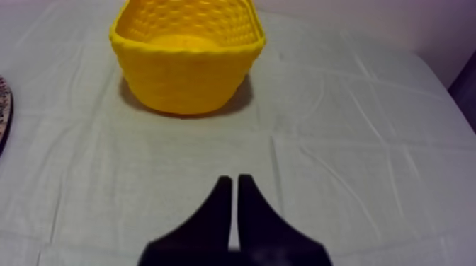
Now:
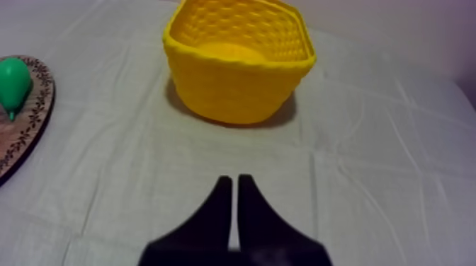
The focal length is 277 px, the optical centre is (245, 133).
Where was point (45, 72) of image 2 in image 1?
[2, 84]
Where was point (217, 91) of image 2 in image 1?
[168, 83]
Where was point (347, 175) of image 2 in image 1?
[310, 155]
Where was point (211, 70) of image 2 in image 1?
[159, 62]
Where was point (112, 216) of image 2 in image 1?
[77, 221]
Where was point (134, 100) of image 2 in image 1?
[90, 102]
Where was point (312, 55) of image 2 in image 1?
[262, 37]
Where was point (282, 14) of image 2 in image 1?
[231, 0]
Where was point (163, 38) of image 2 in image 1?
[110, 36]
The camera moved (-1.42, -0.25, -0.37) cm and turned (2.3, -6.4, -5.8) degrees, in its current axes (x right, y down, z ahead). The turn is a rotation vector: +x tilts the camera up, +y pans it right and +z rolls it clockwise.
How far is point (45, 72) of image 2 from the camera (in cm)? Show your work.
In image 1: (2, 84)
Lens distortion: too large to triangulate
Depth by eye ≈ 32.8 cm
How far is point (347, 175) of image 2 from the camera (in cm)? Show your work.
In image 1: (310, 155)
Lens distortion: too large to triangulate
Depth by eye ≈ 31.9 cm
